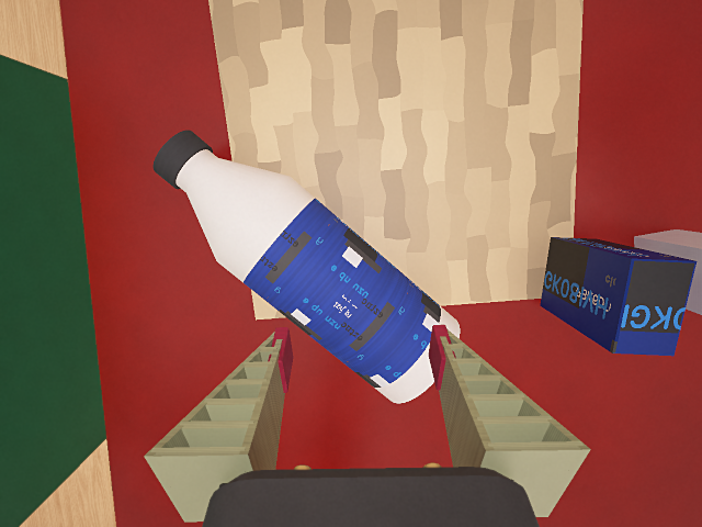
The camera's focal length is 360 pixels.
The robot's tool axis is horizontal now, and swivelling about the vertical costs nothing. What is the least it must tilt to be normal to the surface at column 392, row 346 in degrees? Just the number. 85
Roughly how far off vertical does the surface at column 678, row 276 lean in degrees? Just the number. 90
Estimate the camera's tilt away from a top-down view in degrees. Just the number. 12
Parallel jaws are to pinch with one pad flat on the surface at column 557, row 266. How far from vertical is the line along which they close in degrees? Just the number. 90
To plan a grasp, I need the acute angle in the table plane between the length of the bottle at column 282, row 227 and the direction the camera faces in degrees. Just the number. 54
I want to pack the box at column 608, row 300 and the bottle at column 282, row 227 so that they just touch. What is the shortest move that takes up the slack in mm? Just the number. 64
